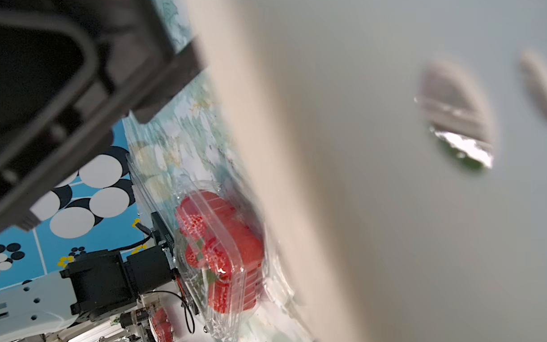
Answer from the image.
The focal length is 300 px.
Depth reading at the filled container at column 226, row 257 (centimeters)?
21.1 centimeters
Depth of the spot at column 17, row 217 from the viewer (centimeters)?
8.6 centimeters
depth of the spot at column 43, row 302
Measure in centimeters.
42.1 centimeters
